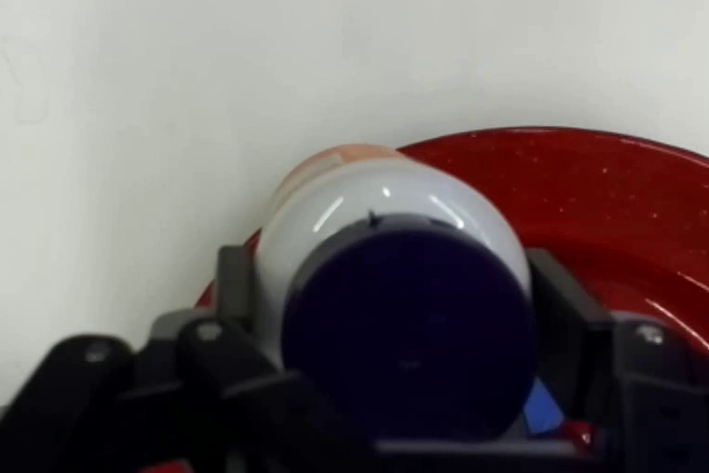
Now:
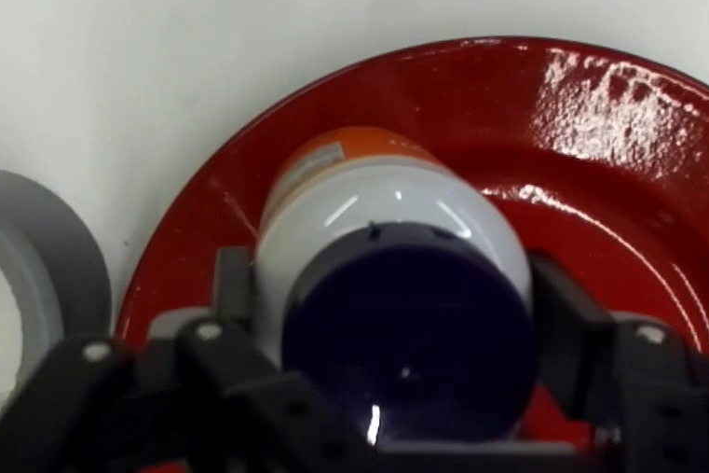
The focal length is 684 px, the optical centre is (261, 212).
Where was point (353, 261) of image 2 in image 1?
moved
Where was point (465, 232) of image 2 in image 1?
moved
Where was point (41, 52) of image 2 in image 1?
[60, 285]
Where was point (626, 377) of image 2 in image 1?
on the gripper
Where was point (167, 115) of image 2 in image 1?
hidden
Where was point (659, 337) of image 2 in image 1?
on the gripper
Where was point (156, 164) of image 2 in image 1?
hidden
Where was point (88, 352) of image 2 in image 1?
on the gripper
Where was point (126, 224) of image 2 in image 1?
hidden
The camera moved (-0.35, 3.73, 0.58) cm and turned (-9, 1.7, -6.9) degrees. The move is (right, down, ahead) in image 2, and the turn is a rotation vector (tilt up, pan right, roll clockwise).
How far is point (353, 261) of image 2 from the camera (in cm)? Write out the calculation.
Match in image 1: it moved, so can't triangulate
Depth ~ 13.8 cm
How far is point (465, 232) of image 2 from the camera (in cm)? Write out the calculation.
Match in image 1: it moved, so can't triangulate
Depth ~ 15.2 cm
